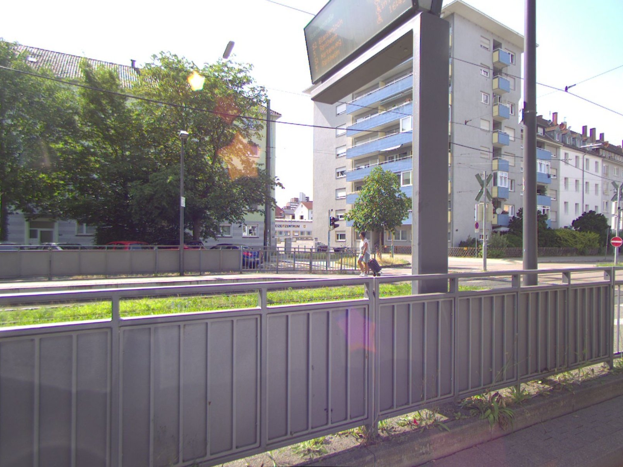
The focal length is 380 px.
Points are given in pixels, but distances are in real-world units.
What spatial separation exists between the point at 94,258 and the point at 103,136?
37.8 ft

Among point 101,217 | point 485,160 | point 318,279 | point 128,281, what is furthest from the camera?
point 485,160

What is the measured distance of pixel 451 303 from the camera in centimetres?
827

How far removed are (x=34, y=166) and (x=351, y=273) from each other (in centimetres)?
1700

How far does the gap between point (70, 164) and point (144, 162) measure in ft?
11.7

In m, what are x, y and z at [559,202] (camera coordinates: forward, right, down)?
(51.37, 33.31, -4.06)

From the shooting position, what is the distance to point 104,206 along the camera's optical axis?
68.1 ft

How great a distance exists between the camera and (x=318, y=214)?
54.9 metres

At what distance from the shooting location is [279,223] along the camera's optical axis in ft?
232

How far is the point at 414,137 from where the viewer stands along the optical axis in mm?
2775

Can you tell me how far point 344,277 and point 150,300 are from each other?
6.41 m

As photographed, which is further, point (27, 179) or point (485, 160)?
point (485, 160)

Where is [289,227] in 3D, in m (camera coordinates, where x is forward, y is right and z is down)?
(71.37, -4.22, -1.14)

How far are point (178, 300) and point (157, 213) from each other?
536 inches

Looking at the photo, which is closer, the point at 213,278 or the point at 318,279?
the point at 213,278

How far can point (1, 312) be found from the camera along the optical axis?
24.0 feet

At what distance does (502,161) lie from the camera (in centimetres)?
4015

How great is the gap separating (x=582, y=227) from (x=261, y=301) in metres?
49.4

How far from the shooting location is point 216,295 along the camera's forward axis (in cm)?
939

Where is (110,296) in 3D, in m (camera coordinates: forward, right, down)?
(9.55, -5.01, 1.51)

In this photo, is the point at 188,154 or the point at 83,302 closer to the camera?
the point at 83,302

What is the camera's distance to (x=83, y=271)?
454 inches

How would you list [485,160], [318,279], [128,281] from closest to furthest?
[128,281]
[318,279]
[485,160]
